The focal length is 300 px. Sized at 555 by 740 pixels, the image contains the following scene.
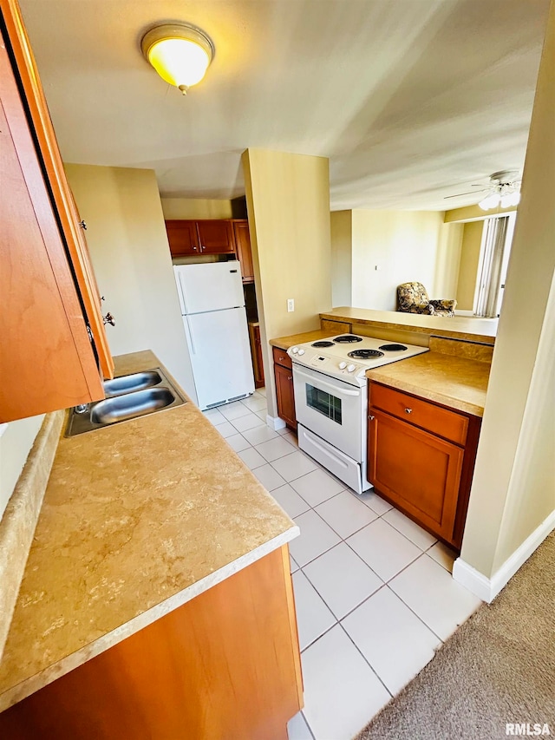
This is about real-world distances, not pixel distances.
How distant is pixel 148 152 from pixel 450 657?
10.6 ft

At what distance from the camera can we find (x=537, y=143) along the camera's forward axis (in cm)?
87

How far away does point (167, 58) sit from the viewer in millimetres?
1149

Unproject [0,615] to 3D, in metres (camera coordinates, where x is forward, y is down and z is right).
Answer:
(0.53, 0.43, -0.48)

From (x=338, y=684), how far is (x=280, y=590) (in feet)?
2.38

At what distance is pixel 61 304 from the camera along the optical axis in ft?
1.74

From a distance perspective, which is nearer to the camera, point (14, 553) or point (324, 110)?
point (14, 553)

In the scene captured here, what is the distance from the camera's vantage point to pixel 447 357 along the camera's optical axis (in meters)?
1.85

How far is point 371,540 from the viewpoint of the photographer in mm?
1693

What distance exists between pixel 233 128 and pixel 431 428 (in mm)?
2091

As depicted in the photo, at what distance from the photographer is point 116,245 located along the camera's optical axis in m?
2.54

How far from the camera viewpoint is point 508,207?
5785 mm

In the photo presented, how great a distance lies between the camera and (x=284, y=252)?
2529 millimetres

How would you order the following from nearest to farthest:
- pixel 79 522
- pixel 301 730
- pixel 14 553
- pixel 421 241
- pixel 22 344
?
1. pixel 22 344
2. pixel 14 553
3. pixel 79 522
4. pixel 301 730
5. pixel 421 241

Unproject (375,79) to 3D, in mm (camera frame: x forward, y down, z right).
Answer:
(1474, -1409, 477)

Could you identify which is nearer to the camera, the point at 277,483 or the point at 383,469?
the point at 383,469

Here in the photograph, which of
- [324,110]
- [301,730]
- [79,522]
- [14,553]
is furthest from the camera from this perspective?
[324,110]

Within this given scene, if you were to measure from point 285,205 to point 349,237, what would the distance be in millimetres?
3478

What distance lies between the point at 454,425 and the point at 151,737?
139 cm

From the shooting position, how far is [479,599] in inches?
53.5

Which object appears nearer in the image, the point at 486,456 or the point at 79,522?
the point at 79,522

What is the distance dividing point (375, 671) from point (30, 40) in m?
2.65

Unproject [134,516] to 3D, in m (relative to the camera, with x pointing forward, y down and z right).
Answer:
(0.82, 0.40, -0.39)
